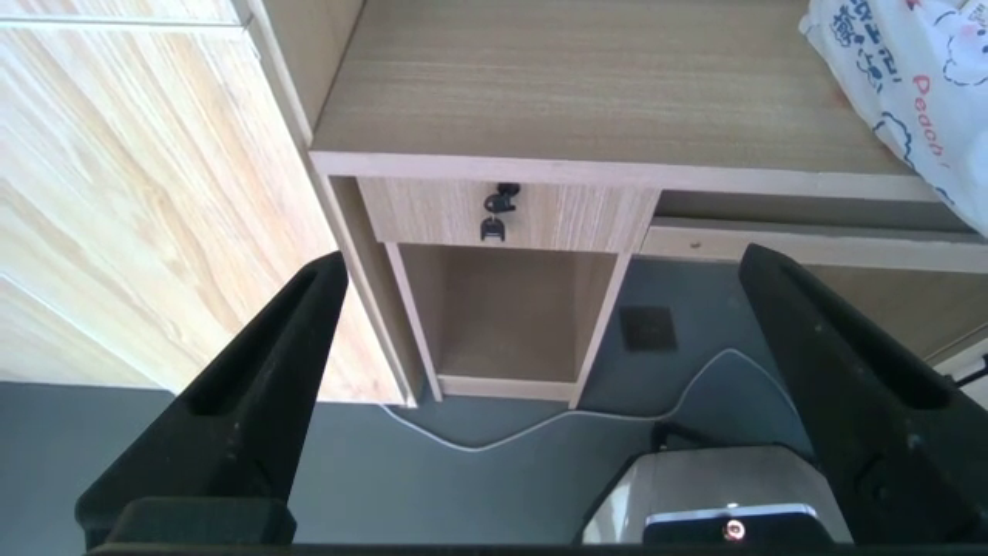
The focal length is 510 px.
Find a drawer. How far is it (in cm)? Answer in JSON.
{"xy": [571, 216], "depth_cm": 50.7}
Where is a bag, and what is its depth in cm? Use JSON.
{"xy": [900, 47], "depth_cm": 38.9}
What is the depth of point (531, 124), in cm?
45.1
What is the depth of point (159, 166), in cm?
46.1
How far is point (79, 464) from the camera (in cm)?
98.5
